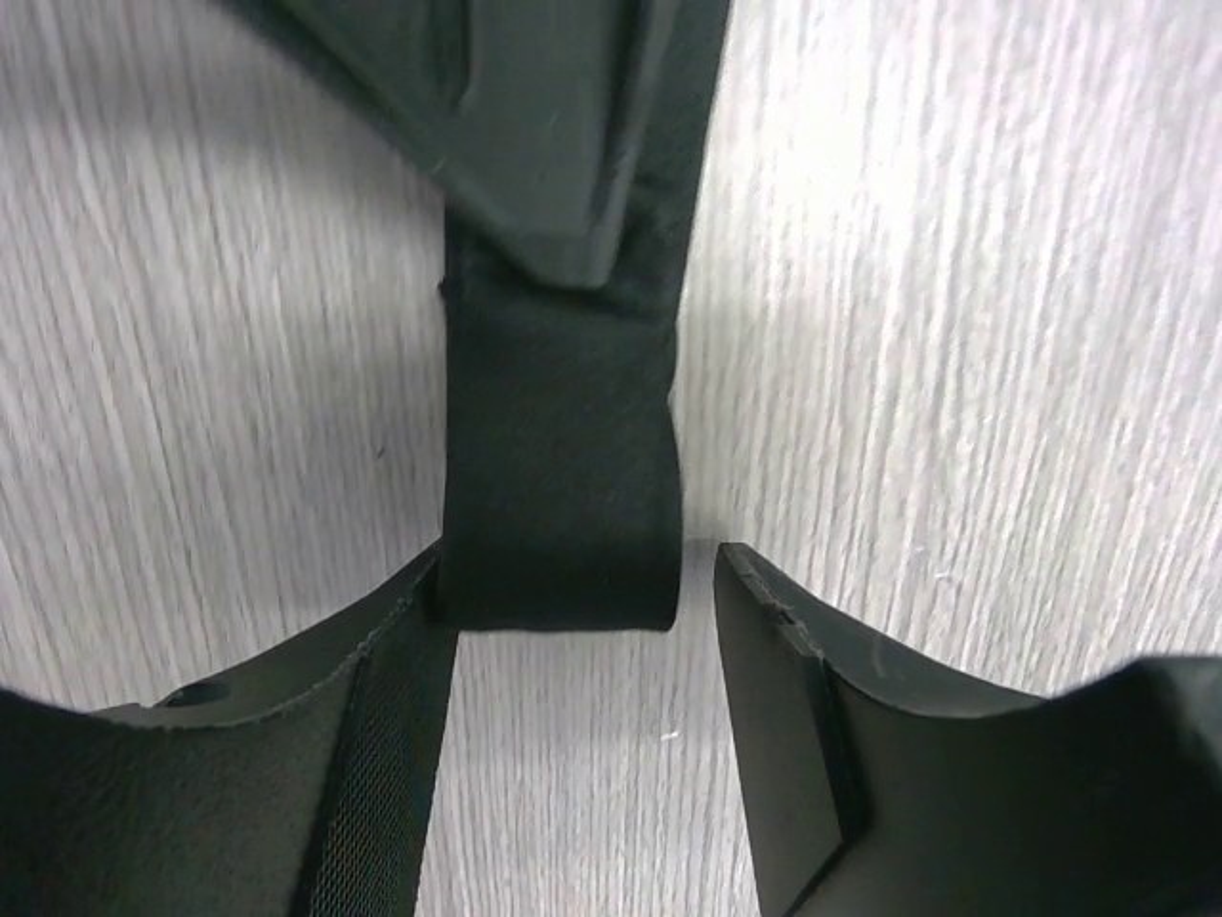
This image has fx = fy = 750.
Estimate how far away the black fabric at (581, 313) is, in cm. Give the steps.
Actual size ≈ 3.8 cm
Endpoints: (448, 302), (674, 321)
Apparent size = √((674 - 448)² + (321 - 302)²) = 227 px
Distance from the camera = focal length × actual size / apparent size = 750 × 3.8 / 227 = 12.6 cm
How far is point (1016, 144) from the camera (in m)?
0.129
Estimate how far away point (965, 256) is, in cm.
13.6
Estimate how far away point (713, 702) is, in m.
0.169
